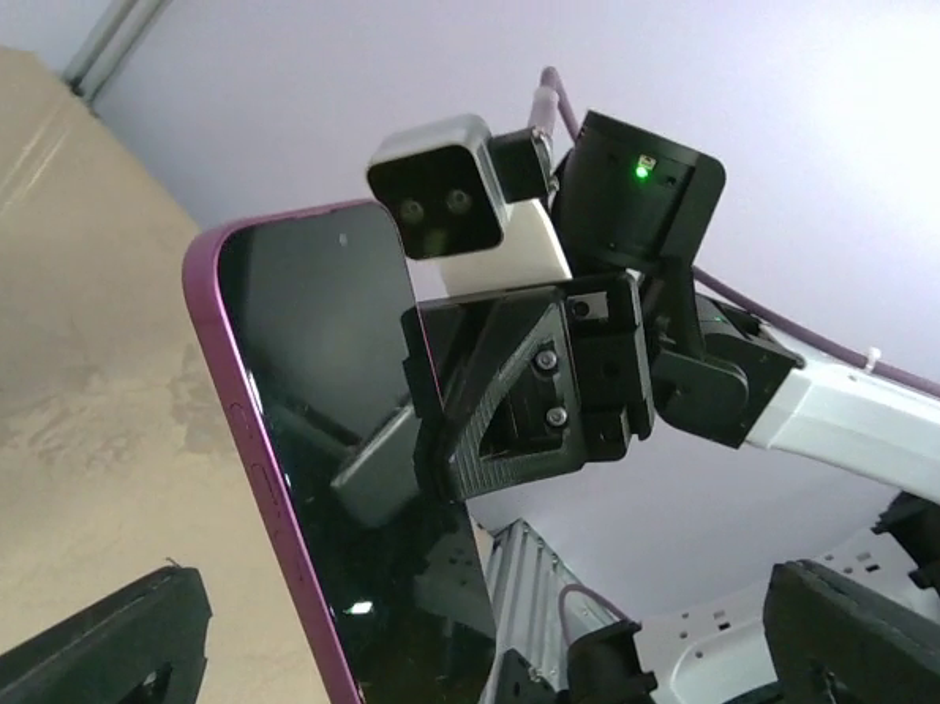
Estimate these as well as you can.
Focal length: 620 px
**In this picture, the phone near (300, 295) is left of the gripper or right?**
Left

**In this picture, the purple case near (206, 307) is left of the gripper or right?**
Left

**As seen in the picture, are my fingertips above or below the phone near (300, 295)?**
Below

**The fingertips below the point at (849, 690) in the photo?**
Nope

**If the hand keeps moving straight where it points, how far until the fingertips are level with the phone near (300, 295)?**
1.8 inches

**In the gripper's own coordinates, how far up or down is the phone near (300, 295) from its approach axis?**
1.3 inches up

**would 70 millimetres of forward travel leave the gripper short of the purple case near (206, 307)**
Nope

